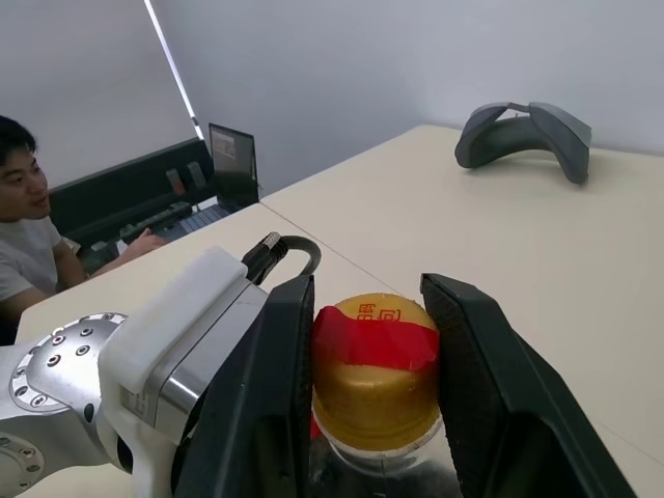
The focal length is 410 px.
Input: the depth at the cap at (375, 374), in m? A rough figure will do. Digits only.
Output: 0.08
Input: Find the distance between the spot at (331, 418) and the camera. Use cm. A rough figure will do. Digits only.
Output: 8
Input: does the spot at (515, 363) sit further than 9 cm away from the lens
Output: No
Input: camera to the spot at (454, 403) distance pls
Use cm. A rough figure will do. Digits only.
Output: 7
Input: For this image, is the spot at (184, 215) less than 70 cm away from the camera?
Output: No
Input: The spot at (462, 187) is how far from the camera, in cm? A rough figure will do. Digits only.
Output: 54
